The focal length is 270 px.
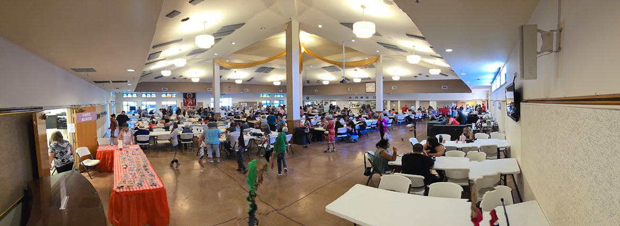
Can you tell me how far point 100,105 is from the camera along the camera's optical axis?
12.1m

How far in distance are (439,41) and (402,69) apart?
1277 centimetres

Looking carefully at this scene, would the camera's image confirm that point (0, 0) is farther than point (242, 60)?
No

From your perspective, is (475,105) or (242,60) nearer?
(242,60)

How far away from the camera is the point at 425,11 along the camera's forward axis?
11.2ft

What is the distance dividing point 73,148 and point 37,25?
5327 millimetres

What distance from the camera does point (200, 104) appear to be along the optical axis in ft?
74.0

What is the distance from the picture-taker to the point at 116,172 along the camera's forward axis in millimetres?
4062

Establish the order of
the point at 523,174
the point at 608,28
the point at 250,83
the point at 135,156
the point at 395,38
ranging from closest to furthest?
the point at 608,28 → the point at 523,174 → the point at 135,156 → the point at 395,38 → the point at 250,83

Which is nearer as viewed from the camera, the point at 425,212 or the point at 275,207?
the point at 425,212

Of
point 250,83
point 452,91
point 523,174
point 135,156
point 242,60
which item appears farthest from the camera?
point 250,83

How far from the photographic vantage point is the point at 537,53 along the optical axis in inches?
88.6

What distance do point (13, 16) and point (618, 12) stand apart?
4.36m

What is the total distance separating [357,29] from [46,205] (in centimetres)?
576

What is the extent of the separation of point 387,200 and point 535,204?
134 centimetres

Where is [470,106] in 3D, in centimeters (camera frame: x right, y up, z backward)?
(1110, 44, -1880)

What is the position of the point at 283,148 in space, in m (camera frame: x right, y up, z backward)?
(-0.58, -0.79, -6.01)

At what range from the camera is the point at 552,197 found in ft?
6.52

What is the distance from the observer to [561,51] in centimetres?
203

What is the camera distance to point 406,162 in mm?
4039

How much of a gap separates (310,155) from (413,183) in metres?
4.32

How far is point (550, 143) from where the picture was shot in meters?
2.03

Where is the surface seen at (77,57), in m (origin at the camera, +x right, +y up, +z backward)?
(-3.96, 0.94, -4.63)
